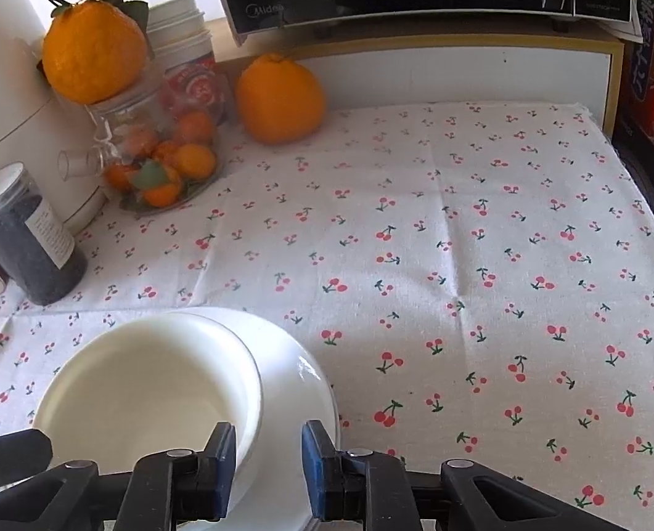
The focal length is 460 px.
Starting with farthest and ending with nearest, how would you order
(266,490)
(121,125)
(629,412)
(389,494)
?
(121,125) → (629,412) → (266,490) → (389,494)

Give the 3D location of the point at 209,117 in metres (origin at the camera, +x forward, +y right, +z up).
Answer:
(0.447, -0.116, 0.155)

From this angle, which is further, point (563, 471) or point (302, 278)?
point (302, 278)

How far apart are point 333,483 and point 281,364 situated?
15.1 cm

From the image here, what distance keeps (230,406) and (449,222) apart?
23.6 cm

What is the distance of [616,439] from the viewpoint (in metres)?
0.216

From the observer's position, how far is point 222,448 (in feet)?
0.340

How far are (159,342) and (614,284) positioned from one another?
1.011 ft

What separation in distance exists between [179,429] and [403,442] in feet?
0.402

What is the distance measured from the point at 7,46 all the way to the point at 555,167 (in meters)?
0.531

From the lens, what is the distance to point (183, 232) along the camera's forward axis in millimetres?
402

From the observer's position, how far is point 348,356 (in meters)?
0.288

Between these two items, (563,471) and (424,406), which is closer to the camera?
(563,471)

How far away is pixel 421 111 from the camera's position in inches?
19.96

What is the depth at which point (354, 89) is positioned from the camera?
21.08 inches

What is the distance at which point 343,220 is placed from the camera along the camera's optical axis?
1.267ft

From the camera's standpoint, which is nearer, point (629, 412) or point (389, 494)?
point (389, 494)

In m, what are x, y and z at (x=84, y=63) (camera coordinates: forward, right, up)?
(0.324, -0.196, 0.178)

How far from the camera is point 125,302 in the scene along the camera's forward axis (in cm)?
35.4

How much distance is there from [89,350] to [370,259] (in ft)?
0.692

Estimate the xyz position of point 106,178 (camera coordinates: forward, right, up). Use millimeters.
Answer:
(438, -226, 97)

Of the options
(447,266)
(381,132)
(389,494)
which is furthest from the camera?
(381,132)

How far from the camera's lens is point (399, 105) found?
1.716 feet
